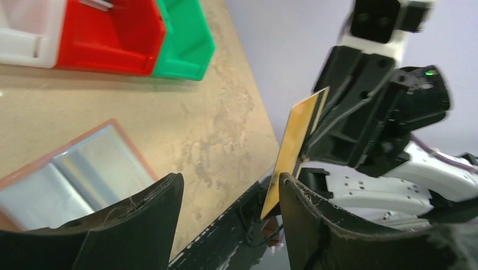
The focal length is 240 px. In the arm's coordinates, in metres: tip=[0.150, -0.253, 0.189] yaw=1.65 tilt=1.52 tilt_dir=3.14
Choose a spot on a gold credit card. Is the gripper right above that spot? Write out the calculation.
Gold credit card: at (289, 162)
Where the gripper would land: (78, 227)
Gap right in the image ≈ 0.027 m
Gap up in the image ≈ 0.015 m
Image right, in the arm's axes = (cos(yaw), sin(yaw)) = (cos(1.65), sin(1.65)) = (-0.079, 0.997)
Image up, in the arm's axes = (-sin(yaw), cos(yaw)) = (-0.997, -0.079)
Move = gap right × image right + gap up × image up = 0.027 × (-0.079, 0.997) + 0.015 × (-0.997, -0.079) = (-0.017, 0.026) m
Target = tip + move = (0.150, -0.253) + (-0.017, 0.026) = (0.133, -0.227) m
Distance to move = √((-0.017)² + 0.026²) = 0.031 m
Lined up (within 0.02 m)? 0.031 ≥ 0.02, so no
